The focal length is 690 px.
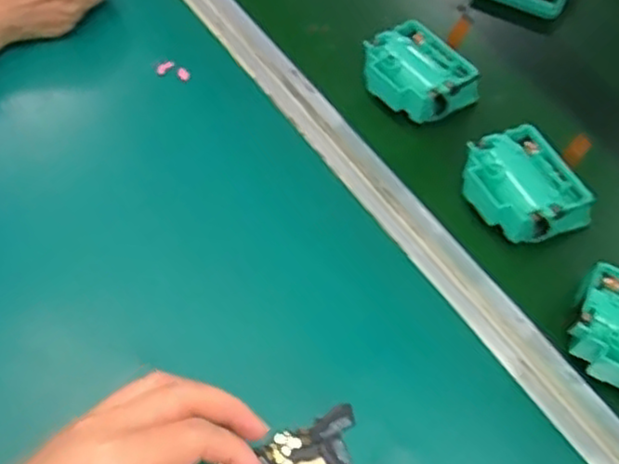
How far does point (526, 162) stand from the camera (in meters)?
0.485

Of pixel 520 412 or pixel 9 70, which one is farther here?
pixel 9 70

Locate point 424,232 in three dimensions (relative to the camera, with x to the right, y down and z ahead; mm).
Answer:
(80, 0, 480)

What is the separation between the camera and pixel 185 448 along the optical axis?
30.6 cm

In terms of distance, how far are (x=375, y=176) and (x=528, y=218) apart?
0.112 meters

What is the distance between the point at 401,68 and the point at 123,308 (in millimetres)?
357

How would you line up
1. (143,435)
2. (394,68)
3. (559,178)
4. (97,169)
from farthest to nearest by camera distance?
(97,169) > (394,68) > (559,178) > (143,435)

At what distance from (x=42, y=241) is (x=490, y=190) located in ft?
1.309

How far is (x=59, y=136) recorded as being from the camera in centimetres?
56.7

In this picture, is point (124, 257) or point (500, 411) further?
point (124, 257)

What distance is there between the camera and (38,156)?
0.572 m

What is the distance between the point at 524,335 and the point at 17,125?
0.408m

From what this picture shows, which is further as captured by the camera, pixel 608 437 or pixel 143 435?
pixel 608 437

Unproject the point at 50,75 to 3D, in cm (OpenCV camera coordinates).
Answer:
(-20.3, -12.3, 54.2)

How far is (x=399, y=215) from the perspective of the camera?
19.12 inches

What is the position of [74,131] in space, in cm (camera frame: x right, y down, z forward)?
(-19.4, -8.3, 57.0)

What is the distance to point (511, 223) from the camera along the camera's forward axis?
1.510 ft

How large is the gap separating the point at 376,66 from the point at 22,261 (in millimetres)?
360

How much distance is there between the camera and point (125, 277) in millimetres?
671

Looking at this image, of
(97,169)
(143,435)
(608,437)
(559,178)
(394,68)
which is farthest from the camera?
(97,169)

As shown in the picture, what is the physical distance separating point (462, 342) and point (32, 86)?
0.376 m

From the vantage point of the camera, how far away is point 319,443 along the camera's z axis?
0.386 m

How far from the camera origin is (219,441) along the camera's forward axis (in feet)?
1.041
